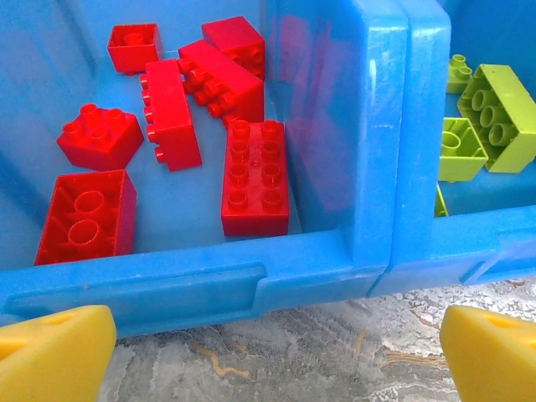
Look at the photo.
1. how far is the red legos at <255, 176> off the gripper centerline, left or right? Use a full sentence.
Taken left-right from the claw, the red legos at <255, 176> is located 1.0 cm left.
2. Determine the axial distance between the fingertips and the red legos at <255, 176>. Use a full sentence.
The fingertips would come level with the red legos at <255, 176> after a forward move of 8.6 cm.
